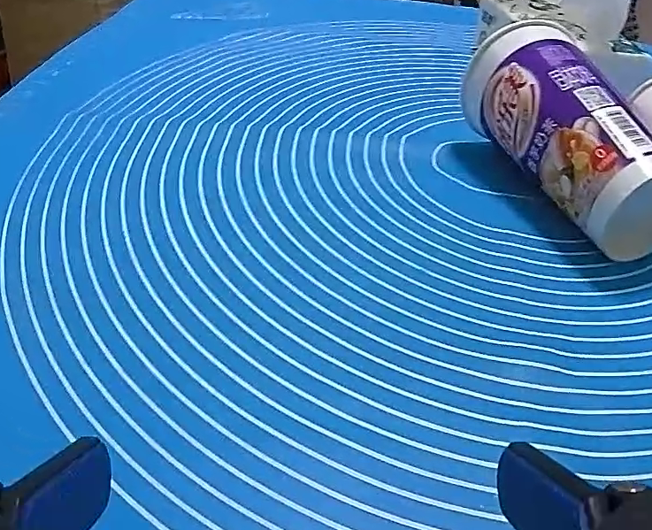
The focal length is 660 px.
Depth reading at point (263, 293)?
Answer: 25.9 cm
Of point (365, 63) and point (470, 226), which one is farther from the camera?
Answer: point (365, 63)
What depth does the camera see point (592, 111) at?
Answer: 28.2 cm
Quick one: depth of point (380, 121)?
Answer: 39.1 cm
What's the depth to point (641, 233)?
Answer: 27.6 cm
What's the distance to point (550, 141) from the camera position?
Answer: 29.3 cm
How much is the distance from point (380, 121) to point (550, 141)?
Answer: 12.4 cm
